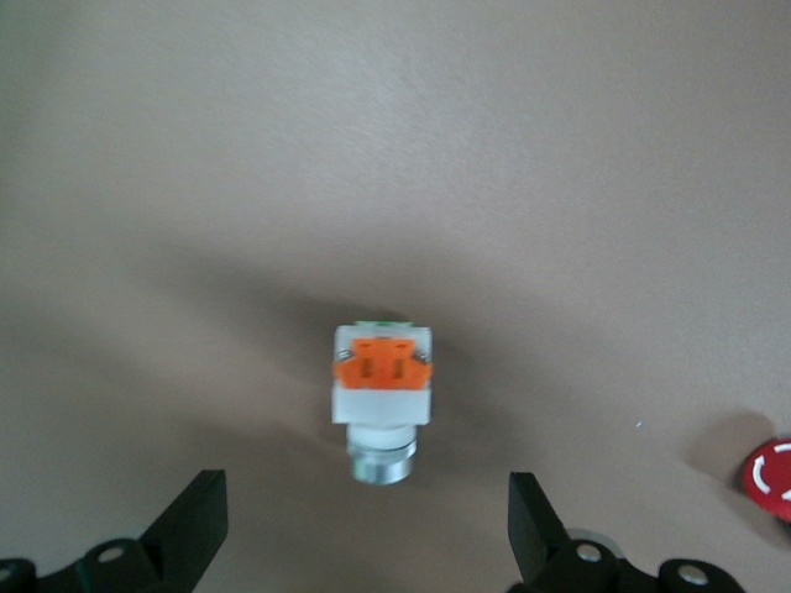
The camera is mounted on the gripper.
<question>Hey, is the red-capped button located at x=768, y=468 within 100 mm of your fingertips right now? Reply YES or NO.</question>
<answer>NO.</answer>
